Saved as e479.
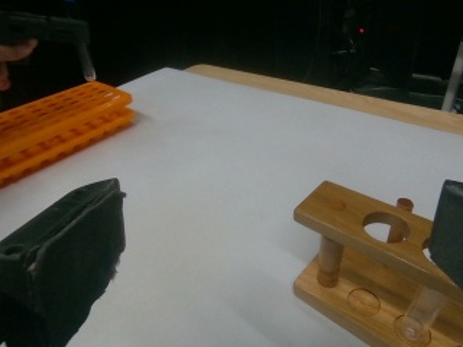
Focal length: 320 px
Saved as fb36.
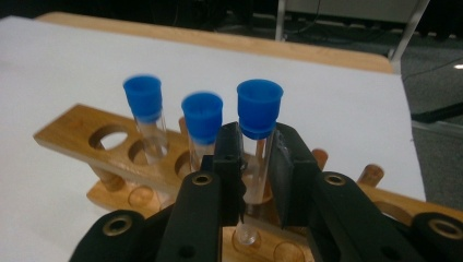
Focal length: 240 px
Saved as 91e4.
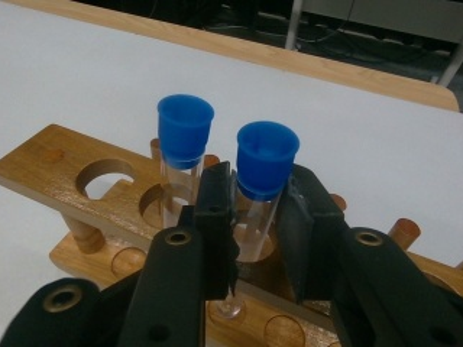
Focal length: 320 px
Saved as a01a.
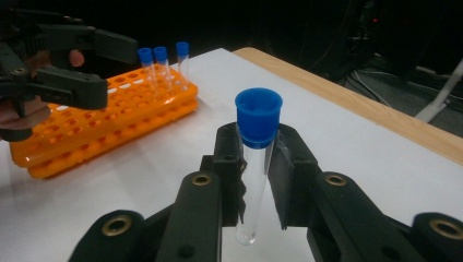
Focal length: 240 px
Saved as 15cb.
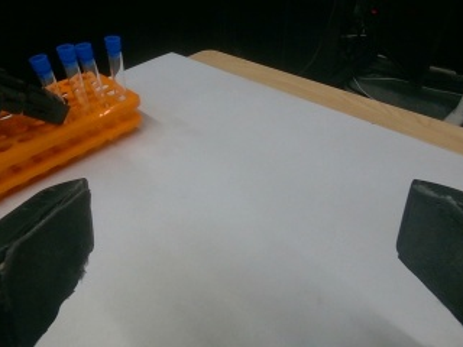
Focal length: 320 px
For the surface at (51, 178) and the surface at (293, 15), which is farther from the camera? The surface at (293, 15).
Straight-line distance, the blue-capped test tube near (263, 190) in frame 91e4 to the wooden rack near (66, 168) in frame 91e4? 9.0 centimetres.
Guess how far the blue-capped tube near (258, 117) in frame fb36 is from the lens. 7.2 centimetres.
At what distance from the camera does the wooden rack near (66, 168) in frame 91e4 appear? 12.5 centimetres.
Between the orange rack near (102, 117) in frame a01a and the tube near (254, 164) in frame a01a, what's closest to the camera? The tube.
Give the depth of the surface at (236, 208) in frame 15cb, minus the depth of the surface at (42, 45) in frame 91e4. -7.6 centimetres.
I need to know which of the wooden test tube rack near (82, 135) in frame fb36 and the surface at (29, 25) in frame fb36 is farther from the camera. The surface at (29, 25) in frame fb36.
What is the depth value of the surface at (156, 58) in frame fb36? 38.3 centimetres.
